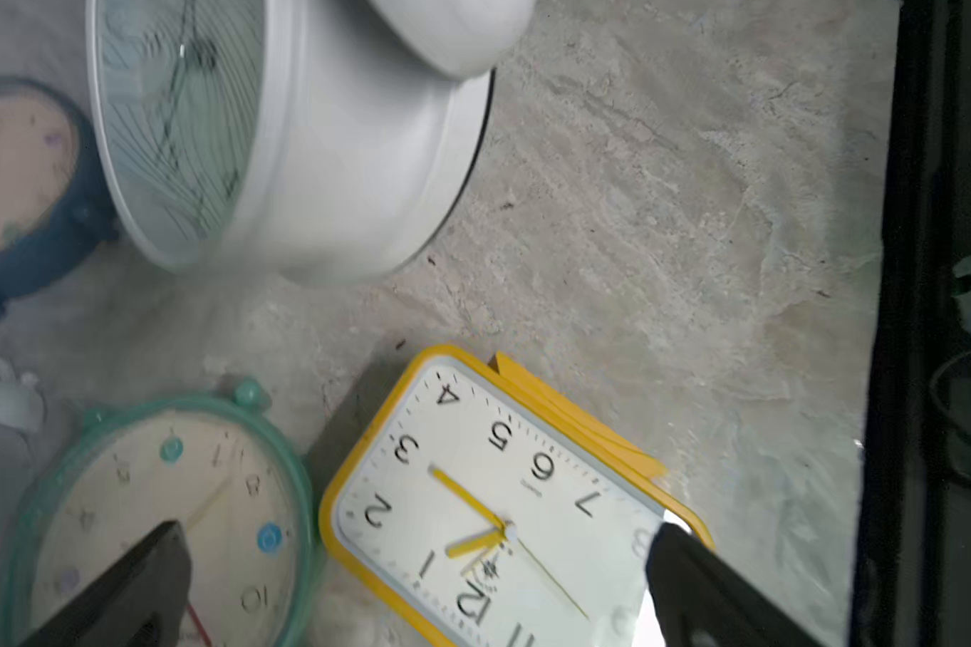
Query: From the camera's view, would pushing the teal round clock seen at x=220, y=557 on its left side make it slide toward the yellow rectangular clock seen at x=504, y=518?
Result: yes
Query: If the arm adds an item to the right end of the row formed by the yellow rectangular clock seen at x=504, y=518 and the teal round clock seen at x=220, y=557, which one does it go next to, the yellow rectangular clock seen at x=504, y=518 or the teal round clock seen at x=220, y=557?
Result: the yellow rectangular clock
